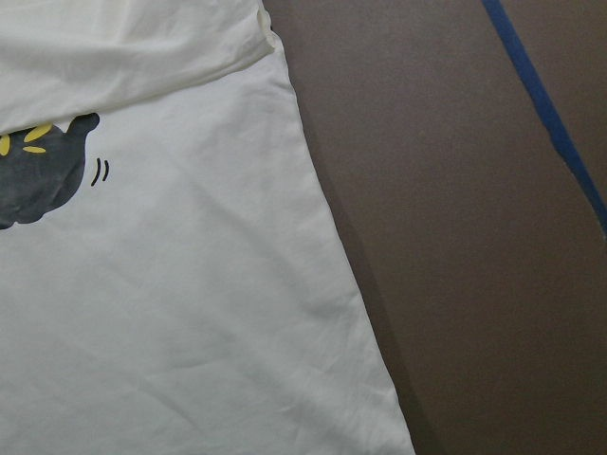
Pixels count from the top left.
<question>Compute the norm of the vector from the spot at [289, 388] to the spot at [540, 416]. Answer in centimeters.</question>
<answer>13 centimeters</answer>
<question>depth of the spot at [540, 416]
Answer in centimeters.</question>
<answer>23 centimeters</answer>
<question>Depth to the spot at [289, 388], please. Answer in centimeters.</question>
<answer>26 centimeters</answer>
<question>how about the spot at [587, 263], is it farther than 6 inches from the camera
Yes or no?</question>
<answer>yes</answer>
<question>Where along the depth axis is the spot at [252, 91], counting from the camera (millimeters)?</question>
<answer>307 millimeters</answer>
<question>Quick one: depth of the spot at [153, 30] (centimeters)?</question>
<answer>33 centimeters</answer>
